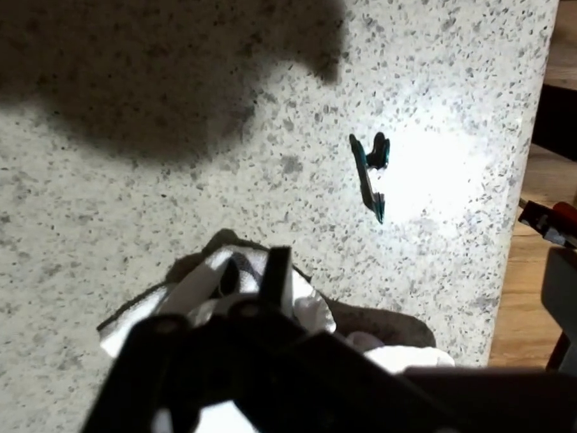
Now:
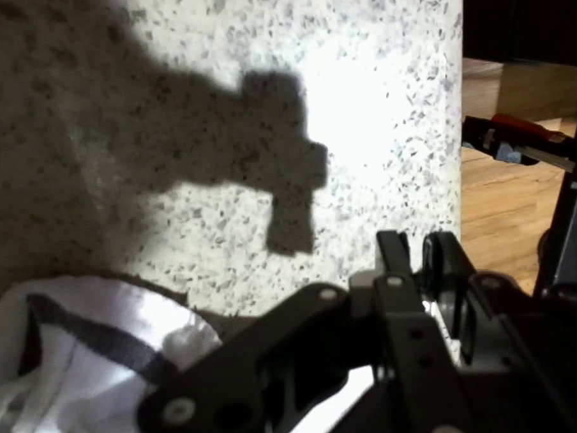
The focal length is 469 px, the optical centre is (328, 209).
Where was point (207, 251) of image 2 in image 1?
[330, 254]
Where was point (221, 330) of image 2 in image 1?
[329, 305]
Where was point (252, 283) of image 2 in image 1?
[352, 282]
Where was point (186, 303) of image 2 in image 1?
[310, 283]
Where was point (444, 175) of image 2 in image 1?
[498, 241]
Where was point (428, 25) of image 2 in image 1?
[506, 142]
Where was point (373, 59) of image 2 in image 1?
[464, 157]
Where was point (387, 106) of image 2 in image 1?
[468, 188]
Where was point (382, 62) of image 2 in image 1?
[470, 160]
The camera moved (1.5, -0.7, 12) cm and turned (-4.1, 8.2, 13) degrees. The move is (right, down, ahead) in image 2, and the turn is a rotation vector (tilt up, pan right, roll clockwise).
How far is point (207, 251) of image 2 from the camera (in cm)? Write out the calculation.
In image 1: (330, 254)
Lens distortion: small
Without the rotation = (330, 254) rotated by (4.1, -8.2, -13) degrees = (270, 227)
Parallax in x = 270 - 207 = 63 px
Pixels from centre = 270 - 328 = -58 px
Depth = (focal length · move right - pixels from centre · move ahead) / parallax = (469 · 1.5 - (-58) · 12) / 63 = (703.5 - (-696)) / 63 = 1399.5 / 63 = 22.2 cm
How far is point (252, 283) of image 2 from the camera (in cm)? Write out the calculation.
In image 1: (352, 282)
Lens distortion: small
Without the rotation = (352, 282) rotated by (4.1, -8.2, -13) degrees = (297, 249)
Parallax in x = 297 - 252 = 45 px
Pixels from centre = 297 - 328 = -31 px
Depth = (focal length · move right - pixels from centre · move ahead) / parallax = (469 · 1.5 - (-31) · 12) / 45 = (703.5 - (-372)) / 45 = 1075.5 / 45 = 23.9 cm
